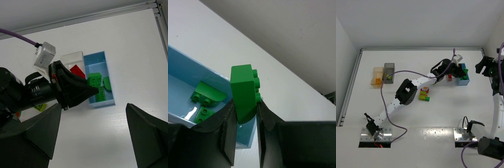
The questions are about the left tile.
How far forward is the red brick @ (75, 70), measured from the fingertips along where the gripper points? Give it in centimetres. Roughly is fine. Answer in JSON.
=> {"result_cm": 29}
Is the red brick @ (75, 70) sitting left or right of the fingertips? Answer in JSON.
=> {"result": "left"}
